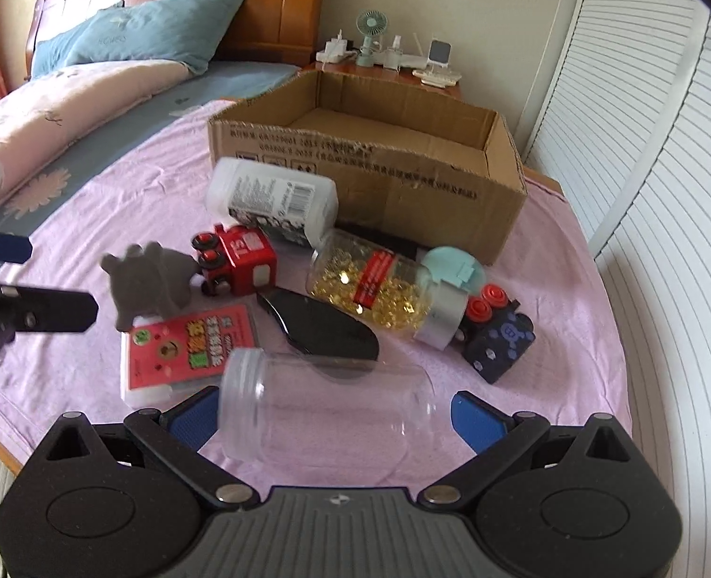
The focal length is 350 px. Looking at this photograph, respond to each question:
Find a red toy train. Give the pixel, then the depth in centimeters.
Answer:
(238,265), 20.4 centimeters

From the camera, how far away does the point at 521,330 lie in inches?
7.94

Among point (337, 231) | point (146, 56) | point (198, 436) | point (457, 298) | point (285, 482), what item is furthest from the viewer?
point (146, 56)

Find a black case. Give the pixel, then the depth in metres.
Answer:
[322, 330], 0.200 metres

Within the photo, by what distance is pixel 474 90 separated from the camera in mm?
1112

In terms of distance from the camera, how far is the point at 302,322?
0.203m

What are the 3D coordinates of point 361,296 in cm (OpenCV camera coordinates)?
(0.3, 0.4, 19.6)

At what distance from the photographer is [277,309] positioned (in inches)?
8.17

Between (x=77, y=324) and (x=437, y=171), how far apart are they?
0.224m

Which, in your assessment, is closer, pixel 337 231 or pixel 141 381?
pixel 141 381

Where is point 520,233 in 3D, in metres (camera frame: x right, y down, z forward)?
(0.166, -0.057, 0.324)

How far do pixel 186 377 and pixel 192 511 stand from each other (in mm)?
138

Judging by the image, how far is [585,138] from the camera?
0.729m

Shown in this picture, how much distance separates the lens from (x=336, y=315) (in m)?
0.209

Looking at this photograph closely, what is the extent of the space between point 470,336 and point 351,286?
0.079m

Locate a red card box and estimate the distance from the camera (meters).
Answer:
[185, 355], 0.177 meters

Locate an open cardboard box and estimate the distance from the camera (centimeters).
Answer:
(389, 174), 23.7 centimeters

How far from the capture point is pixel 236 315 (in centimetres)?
20.0

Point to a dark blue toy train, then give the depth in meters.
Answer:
(498,335), 0.196 meters

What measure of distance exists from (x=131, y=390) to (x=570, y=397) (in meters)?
0.275

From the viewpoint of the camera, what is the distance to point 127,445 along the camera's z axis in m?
0.070

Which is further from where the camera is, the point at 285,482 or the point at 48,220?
the point at 48,220

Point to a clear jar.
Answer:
(322, 411)
